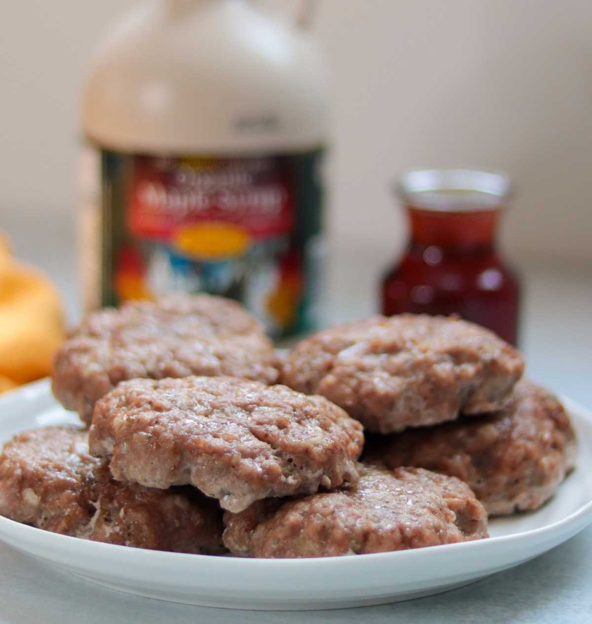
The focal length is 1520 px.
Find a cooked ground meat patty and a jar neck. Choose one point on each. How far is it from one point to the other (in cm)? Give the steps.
Cooked ground meat patty: pixel (226, 438), depth ≈ 45.7 cm
Jar neck: pixel (455, 230), depth ≈ 62.9 cm
Offset across the image ≈ 11.3 cm
Depth offset = 62.9 - 45.7 = 17.2 cm
Distance = sqrt(offset across the image^2 + depth offset^2) = sqrt(11.3^2 + 17.2^2) = 20.6 cm
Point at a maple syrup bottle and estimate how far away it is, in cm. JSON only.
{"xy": [454, 251], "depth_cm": 63.3}
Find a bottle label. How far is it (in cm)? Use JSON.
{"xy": [207, 231], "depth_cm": 67.0}
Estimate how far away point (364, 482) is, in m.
0.476
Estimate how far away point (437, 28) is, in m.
0.815
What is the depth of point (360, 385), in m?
0.494
